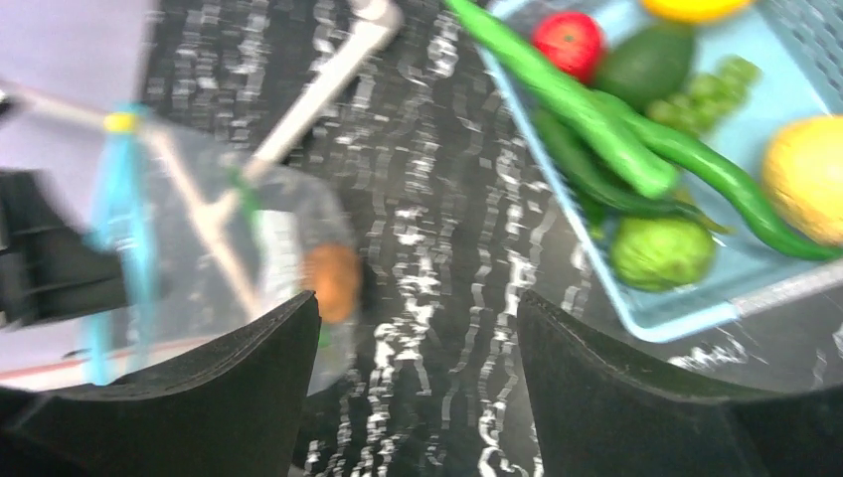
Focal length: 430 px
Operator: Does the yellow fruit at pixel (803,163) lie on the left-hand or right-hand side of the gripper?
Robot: right
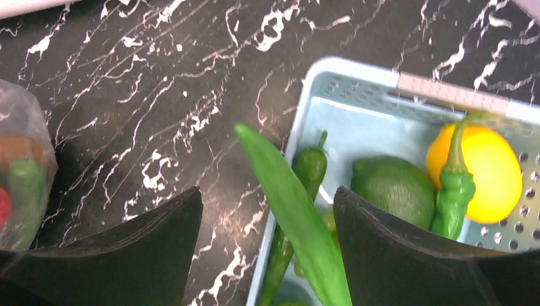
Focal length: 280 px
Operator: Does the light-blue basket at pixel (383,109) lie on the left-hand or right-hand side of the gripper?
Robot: right
